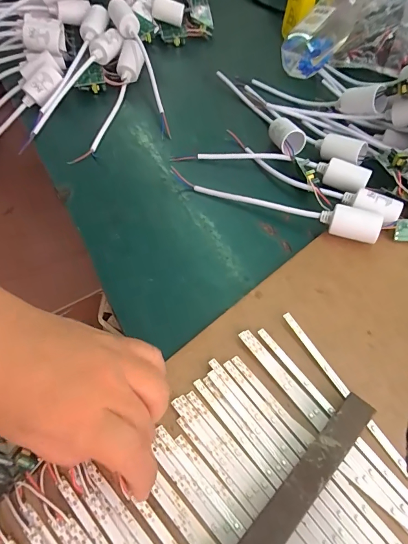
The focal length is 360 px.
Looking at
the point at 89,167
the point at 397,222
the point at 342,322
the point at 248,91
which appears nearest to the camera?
the point at 342,322

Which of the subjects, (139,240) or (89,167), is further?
(89,167)

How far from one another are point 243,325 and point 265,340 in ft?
0.073

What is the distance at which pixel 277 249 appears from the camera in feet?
1.107

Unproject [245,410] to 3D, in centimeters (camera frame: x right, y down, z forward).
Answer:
(2.9, 9.7, 24.8)

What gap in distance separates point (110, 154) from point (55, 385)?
0.300 m

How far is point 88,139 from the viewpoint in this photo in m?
0.422

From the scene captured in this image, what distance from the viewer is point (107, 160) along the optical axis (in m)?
0.412

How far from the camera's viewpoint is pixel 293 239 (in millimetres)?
341

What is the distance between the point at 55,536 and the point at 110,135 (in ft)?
1.259

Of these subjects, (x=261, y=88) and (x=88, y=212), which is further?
(x=261, y=88)

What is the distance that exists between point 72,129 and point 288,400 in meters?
0.382

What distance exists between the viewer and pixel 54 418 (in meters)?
0.181

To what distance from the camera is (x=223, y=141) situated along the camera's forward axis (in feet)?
1.368

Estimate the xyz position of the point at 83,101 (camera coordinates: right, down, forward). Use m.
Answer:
(-0.149, -0.212, 0.471)

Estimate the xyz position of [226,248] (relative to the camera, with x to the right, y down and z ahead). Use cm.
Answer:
(2.1, -2.2, 34.0)

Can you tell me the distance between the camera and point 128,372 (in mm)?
212

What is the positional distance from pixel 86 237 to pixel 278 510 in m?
0.270

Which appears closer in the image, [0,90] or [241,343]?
[241,343]

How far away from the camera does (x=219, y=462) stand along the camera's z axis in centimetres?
23.1

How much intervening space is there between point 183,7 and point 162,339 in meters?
0.508

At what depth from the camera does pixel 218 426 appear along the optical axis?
244 millimetres

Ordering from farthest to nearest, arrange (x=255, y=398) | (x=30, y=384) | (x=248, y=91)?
1. (x=248, y=91)
2. (x=255, y=398)
3. (x=30, y=384)
